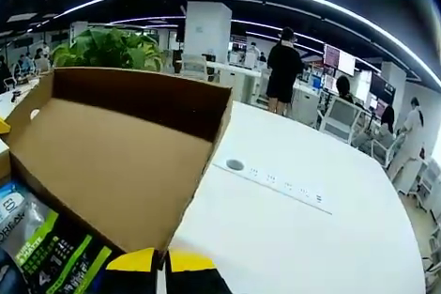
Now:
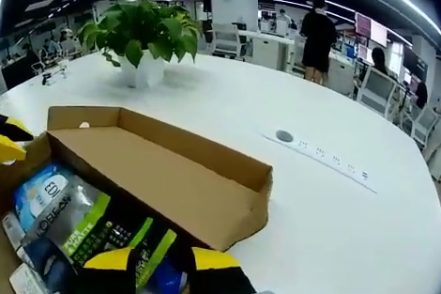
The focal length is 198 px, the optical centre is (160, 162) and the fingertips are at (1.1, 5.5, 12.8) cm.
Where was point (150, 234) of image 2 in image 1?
[89, 249]
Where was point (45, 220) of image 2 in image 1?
[1, 232]
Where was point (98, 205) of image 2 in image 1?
[48, 221]
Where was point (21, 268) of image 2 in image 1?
out of view
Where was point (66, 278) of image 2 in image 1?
[17, 285]
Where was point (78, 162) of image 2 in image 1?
[33, 180]
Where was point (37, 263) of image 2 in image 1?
out of view
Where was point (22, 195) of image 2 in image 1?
out of view
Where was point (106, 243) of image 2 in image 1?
[52, 256]
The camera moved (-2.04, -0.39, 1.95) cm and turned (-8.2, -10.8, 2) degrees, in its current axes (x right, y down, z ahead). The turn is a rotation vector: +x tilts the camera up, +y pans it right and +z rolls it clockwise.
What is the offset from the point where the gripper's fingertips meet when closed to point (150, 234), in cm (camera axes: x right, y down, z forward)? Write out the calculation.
Same point in image 1: (89, 249)
Lens distortion: too large to triangulate
Estimated depth ≈ 15.2 cm
Right of the camera ≈ -0.8 cm
Down from the camera ≈ 5.8 cm
From the fingertips = (right, down, depth) − fingertips = (-0.8, 5.8, 15.2) − (1.1, 5.5, 12.8) = (-1.9, 0.3, 2.4) cm
Between the fingers? no
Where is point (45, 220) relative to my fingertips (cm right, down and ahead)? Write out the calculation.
Same point in image 1: (1, 232)
Lens distortion: too large to triangulate
Estimated depth ≈ 20.0 cm
Right of the camera ≈ -13.6 cm
Down from the camera ≈ 6.8 cm
From the fingertips = (right, down, depth) − fingertips = (-13.6, 6.8, 20.0) − (1.1, 5.5, 12.8) = (-14.7, 1.3, 7.2) cm
Between the fingers? no
